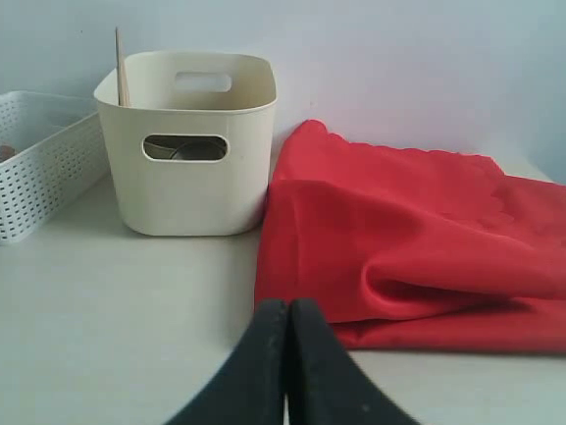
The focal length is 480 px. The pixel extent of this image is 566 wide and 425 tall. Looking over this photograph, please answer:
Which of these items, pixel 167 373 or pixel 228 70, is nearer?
pixel 167 373

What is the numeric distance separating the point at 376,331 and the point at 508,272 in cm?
11.7

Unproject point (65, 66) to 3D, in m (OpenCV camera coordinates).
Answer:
(-0.291, -0.195, 0.647)

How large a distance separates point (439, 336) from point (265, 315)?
31.6cm

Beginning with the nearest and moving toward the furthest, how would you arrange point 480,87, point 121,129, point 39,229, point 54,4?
point 121,129 < point 39,229 < point 54,4 < point 480,87

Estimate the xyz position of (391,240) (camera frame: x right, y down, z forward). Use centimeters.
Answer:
(8.8, 2.3, 39.2)

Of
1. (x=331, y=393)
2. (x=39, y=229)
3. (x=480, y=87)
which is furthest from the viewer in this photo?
(x=480, y=87)

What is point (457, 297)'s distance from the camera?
40.1 cm

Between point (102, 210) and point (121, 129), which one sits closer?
point (121, 129)

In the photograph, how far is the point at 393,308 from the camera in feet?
1.239

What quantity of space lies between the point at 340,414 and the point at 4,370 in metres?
0.356

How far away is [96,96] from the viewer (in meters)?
0.445

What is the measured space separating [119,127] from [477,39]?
47.2 cm

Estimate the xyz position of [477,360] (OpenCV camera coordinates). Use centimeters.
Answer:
(15.1, 11.5, 38.2)

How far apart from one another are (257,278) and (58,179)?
0.876ft

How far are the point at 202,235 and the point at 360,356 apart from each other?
0.698 feet

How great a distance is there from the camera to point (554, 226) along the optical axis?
0.507m

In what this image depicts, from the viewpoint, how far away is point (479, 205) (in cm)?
57.0

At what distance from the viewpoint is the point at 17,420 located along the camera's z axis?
12.40 inches

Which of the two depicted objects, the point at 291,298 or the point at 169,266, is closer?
the point at 291,298

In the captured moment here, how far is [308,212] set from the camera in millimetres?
458

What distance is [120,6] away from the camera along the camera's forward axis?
24.01 inches

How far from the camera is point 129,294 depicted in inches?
16.79
